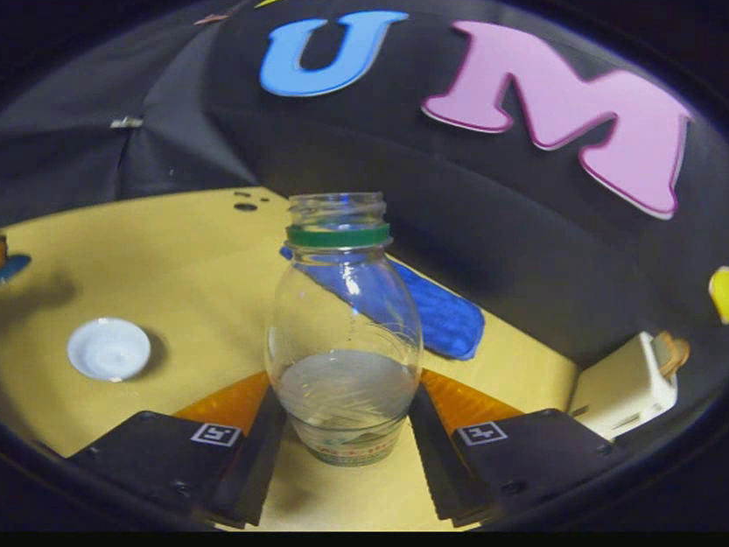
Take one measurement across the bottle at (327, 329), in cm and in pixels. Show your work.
True size ~ 5.9 cm
Edge pixels: (267, 329), (421, 329)
Size in the image = 421 - 267 = 154 px
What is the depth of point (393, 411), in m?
0.102
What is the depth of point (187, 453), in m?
0.054
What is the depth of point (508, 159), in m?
0.308
